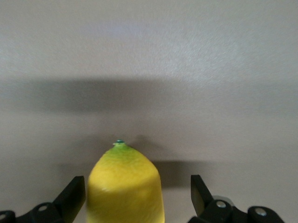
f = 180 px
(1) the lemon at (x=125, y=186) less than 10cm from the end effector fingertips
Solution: Yes
